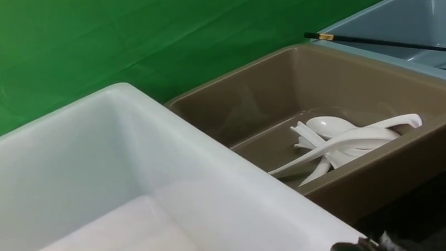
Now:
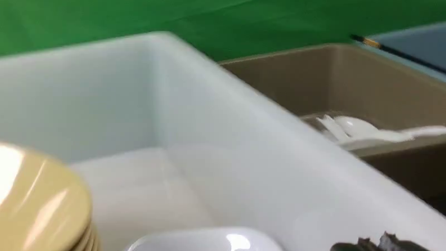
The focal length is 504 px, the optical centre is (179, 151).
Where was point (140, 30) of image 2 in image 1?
[98, 86]
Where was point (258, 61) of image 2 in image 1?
[221, 83]
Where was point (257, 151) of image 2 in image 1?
[236, 206]
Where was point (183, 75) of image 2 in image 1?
[149, 129]
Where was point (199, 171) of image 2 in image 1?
[189, 218]
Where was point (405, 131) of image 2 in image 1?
[380, 123]
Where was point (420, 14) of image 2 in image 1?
out of view
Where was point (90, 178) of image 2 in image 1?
[86, 243]
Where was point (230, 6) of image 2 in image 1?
[180, 39]
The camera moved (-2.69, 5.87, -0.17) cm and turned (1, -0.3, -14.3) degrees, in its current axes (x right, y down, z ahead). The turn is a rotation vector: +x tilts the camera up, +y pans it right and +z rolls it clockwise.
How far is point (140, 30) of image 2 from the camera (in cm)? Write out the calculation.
In image 1: (98, 86)
Lens distortion: small
Corrected for the turn = (98, 86) rotated by (-1, 0.3, 14.3) degrees = (118, 77)
Parallax in y = 77 - 30 = 47 px
Pixels from centre = 77 - 151 = -74 px
Depth = (focal length × move down - pixels from centre × move ahead) / parallax = (504 × 5.87 - (-74) × (-0.17)) / 47 = (2958.48 - 12.58) / 47 = 2945.9 / 47 = 62.7 cm
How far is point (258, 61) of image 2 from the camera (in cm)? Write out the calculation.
In image 1: (221, 83)
Lens distortion: small
Corrected for the turn = (221, 83) rotated by (-1, 0.3, 14.3) degrees = (238, 105)
Parallax in y = 105 - 61 = 44 px
Pixels from centre = 105 - 151 = -46 px
Depth = (focal length × move down - pixels from centre × move ahead) / parallax = (504 × 5.87 - (-46) × (-0.17)) / 44 = (2958.48 - 7.82) / 44 = 2950.66 / 44 = 67.1 cm
